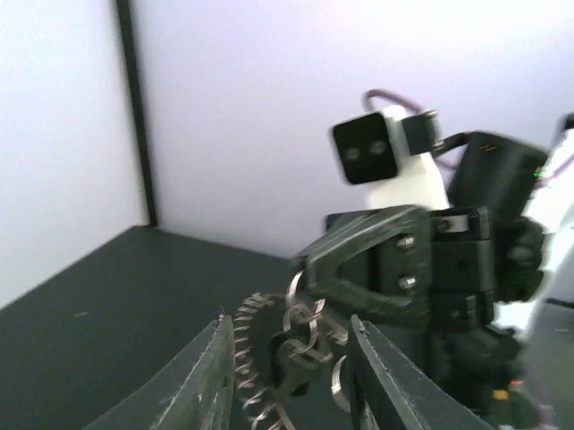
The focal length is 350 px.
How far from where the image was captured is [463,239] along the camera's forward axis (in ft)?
0.623

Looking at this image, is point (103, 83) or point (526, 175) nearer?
point (526, 175)

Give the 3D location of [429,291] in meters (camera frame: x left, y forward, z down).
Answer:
(-0.075, 0.189, 0.040)

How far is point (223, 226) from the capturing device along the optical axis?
0.915m

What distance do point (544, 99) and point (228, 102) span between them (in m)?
0.589

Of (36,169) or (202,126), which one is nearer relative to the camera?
(36,169)

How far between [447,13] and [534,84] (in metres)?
0.184

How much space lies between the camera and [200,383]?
65 millimetres

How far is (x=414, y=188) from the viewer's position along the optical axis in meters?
0.213

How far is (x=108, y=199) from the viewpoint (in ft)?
2.687

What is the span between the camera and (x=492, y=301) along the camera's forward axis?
0.584ft

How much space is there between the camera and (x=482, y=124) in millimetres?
626

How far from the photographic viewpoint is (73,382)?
0.501 meters

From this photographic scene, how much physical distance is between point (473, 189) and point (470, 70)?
456mm

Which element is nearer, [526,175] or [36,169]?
[526,175]

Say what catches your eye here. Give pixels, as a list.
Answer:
- keyring (259, 357)

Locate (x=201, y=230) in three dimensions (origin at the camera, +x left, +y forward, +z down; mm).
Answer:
(233, 945, 36)

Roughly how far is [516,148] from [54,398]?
0.612m
